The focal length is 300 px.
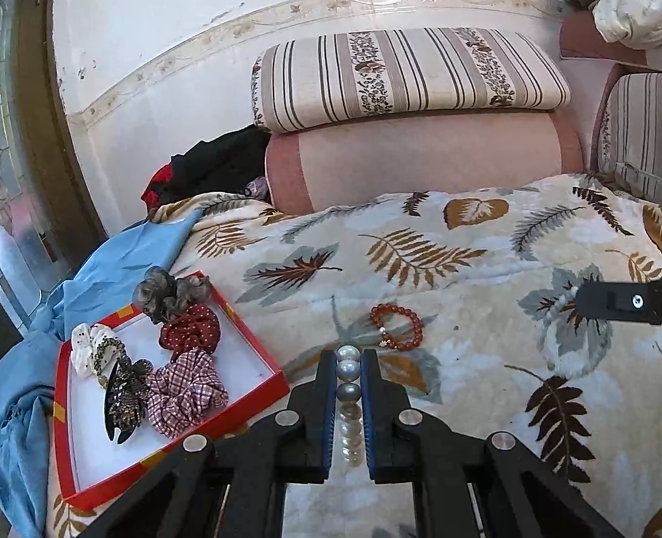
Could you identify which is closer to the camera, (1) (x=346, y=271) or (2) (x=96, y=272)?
(1) (x=346, y=271)

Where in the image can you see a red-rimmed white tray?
[81, 418]

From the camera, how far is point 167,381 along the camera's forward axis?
0.240 meters

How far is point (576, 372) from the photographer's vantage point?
185 mm

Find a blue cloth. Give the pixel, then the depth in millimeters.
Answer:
[106, 266], 570 millimeters

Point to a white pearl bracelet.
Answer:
[348,396]

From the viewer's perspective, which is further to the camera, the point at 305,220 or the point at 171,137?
the point at 171,137

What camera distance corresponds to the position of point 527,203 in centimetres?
46.7

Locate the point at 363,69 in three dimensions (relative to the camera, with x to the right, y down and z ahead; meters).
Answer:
(0.062, -0.427, 0.537)

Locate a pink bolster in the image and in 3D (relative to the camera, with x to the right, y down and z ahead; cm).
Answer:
[424,159], at (20.0, -23.8, 59.6)

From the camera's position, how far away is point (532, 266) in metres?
0.322

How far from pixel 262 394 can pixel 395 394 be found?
17.4 centimetres

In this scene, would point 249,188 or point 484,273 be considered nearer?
point 484,273

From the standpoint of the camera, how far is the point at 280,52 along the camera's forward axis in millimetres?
597

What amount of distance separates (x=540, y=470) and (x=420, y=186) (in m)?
0.634

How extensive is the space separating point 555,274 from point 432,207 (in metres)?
0.268

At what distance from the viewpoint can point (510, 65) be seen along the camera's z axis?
18.78 inches

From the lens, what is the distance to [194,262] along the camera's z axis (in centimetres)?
52.1

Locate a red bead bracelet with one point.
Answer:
(395, 326)

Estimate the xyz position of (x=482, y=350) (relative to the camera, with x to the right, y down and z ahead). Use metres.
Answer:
(0.139, 0.074, 0.244)

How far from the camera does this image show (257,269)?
453mm

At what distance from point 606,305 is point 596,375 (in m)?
0.145
